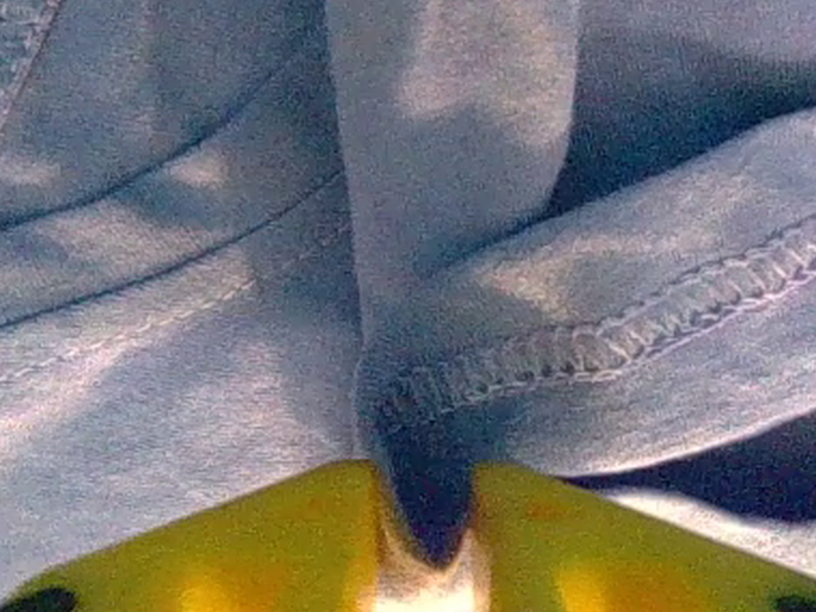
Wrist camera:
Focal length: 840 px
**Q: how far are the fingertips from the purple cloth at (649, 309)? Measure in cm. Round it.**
3cm

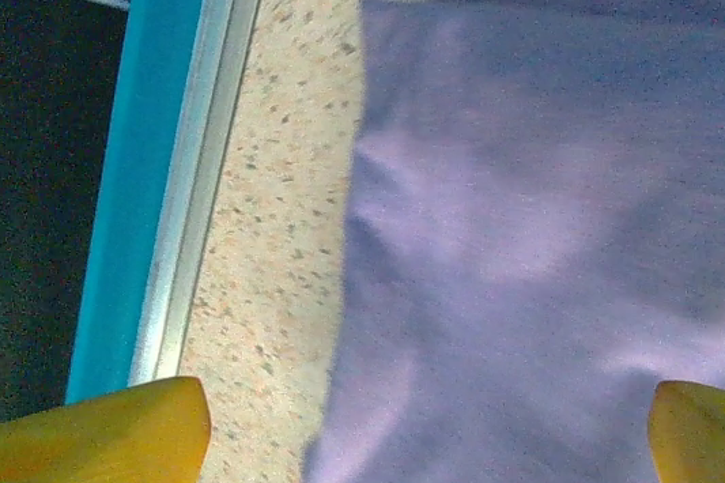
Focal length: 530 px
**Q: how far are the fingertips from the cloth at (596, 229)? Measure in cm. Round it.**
8cm

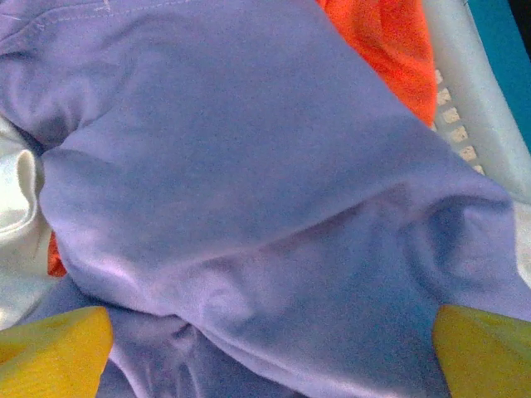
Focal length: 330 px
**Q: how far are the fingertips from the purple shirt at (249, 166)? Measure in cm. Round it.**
6cm

